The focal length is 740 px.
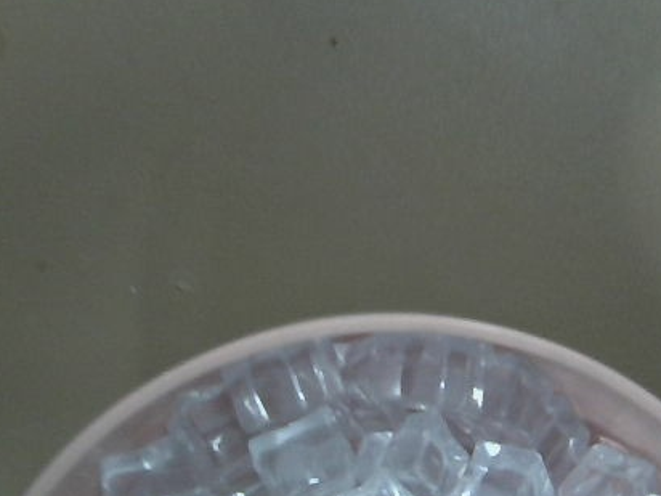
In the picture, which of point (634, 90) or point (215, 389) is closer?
point (215, 389)

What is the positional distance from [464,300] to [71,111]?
5.81 inches

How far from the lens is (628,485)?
0.196 metres

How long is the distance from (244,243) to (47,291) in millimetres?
70

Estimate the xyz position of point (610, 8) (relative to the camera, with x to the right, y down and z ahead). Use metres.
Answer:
(0.093, -0.079, 0.245)

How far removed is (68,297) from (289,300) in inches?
2.99

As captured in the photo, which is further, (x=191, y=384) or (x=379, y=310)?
(x=379, y=310)

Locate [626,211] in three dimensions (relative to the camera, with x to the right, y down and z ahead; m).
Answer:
(0.102, -0.013, 0.253)

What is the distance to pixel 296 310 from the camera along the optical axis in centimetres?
25.8

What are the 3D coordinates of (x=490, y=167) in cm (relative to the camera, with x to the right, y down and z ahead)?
(5.4, -2.7, 25.2)

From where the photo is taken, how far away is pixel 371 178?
0.252 meters

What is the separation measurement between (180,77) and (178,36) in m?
0.013

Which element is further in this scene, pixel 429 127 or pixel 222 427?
pixel 429 127

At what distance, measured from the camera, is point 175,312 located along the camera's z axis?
25.8cm

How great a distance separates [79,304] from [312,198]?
8.8 centimetres

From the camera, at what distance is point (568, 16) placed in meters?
0.245

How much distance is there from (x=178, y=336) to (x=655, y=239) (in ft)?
0.554

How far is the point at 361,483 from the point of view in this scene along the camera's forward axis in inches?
7.95

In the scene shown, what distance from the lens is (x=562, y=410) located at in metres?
0.203

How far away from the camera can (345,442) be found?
0.202m

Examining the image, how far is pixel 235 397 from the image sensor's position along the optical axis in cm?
20.0
